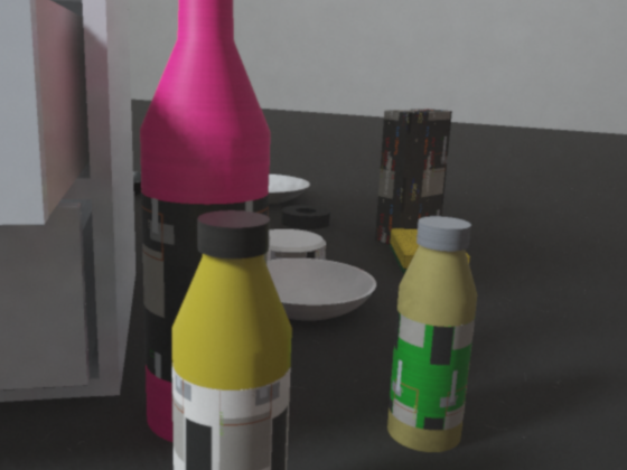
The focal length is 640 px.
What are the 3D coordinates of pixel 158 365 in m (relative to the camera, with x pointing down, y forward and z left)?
(0.078, 0.378, 0.093)

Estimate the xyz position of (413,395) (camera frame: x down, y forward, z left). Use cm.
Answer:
(9.6, 38.6, -6.0)

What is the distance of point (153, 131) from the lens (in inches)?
13.52

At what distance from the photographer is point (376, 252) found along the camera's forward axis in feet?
2.647

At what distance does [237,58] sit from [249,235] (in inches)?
5.61

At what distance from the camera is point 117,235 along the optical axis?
1.415 ft

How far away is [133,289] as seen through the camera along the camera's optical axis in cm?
63.7

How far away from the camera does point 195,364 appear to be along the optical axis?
0.845 ft

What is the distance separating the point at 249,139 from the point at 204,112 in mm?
28

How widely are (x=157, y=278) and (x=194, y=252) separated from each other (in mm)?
31

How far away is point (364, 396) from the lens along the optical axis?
45.3 centimetres

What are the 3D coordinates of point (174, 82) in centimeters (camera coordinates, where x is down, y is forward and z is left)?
(-8.3, 34.3, 7.6)

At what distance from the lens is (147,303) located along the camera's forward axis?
378 millimetres

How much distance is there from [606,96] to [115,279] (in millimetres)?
2596

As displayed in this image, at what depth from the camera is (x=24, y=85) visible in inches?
10.20

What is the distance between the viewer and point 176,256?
1.161 ft
